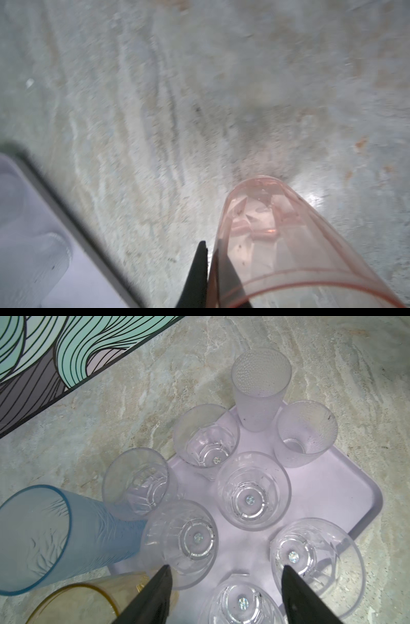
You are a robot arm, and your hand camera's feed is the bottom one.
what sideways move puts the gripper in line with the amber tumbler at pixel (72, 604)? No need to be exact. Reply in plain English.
The off-center distance of the amber tumbler at pixel (72, 604) from the gripper centerline is 12 cm to the left.

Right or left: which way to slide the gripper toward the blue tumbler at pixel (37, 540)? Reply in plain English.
Compared with the jaws, the blue tumbler at pixel (37, 540) is off to the left.

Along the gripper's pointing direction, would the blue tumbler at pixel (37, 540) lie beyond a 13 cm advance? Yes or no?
no

